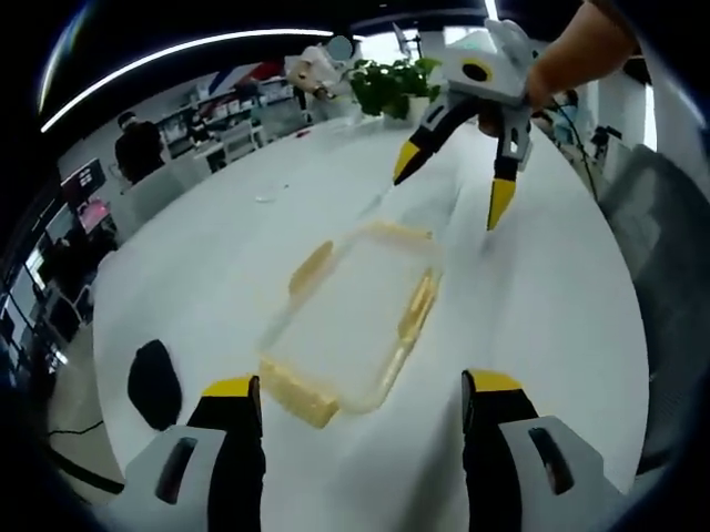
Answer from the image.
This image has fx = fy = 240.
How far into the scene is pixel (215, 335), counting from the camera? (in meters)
That's 0.190 meters.
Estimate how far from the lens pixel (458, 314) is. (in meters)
I'd say 0.173 meters.
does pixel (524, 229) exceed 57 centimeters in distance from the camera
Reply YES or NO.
NO
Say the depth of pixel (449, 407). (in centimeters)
That's 12.3 centimeters.
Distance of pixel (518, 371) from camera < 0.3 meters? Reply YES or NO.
YES
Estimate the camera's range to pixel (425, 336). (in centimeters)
Looks like 16.5 centimeters.
